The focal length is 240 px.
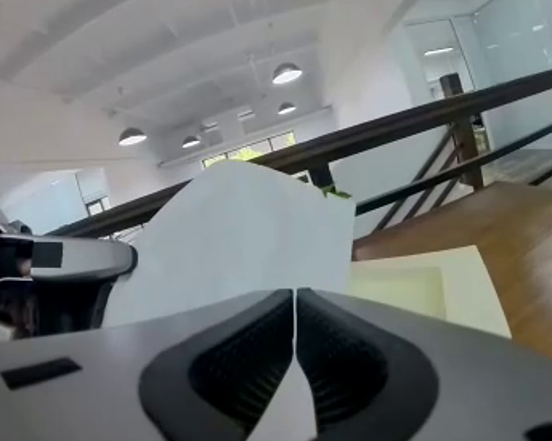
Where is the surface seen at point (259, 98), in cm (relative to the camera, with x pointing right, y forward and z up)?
(-46.8, 567.7, 309.5)

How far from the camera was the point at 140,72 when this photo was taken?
3729 millimetres

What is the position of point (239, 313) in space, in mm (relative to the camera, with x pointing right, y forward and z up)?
(-13, 88, -34)

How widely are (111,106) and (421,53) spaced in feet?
20.228

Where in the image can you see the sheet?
(241, 231)

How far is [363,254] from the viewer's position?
53.8 centimetres

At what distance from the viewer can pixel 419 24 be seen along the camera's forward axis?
2.599 meters

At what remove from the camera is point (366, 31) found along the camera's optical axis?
2.578m

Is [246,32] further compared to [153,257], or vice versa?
[246,32]

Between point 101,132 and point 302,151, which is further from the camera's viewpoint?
point 101,132

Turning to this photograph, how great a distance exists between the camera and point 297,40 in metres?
4.127

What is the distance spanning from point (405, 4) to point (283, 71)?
2142mm

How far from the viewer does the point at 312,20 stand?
11.694 feet

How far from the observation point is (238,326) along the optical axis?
0.262 ft

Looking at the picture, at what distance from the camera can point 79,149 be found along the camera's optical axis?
414.9 cm

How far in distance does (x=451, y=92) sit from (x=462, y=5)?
7.707ft

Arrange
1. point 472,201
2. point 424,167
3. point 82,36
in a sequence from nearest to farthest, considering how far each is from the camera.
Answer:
point 472,201
point 424,167
point 82,36

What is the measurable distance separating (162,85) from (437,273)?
18.464ft
